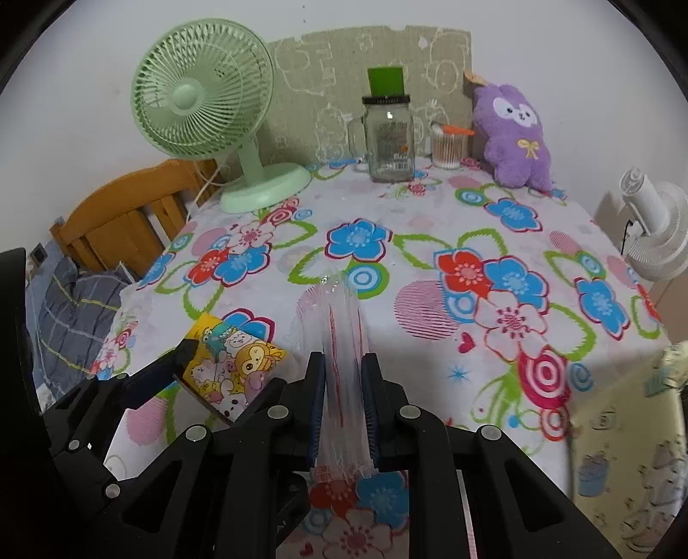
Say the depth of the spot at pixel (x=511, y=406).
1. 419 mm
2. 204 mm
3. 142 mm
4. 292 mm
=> 3. 142 mm
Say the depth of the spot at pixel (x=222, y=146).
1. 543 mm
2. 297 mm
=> 2. 297 mm
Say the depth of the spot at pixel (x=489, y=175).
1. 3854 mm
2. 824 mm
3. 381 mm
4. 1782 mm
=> 3. 381 mm
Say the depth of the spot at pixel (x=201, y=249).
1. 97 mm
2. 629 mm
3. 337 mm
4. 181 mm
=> 3. 337 mm
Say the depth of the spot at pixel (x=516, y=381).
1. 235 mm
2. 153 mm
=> 2. 153 mm
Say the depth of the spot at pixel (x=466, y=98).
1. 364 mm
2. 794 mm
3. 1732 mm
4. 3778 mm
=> 1. 364 mm
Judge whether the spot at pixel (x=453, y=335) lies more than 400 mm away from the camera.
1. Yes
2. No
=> 2. No
